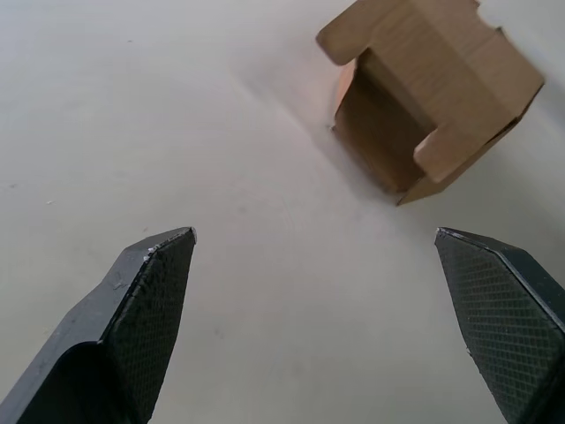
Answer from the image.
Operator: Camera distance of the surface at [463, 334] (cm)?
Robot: ~8.4 centimeters
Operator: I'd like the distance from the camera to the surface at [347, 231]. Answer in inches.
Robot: ~7.0 inches
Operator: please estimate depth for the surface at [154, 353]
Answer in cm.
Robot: ~7.0 centimeters
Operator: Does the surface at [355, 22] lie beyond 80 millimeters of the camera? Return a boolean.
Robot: true
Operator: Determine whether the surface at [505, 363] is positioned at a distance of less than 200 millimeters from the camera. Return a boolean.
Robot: true
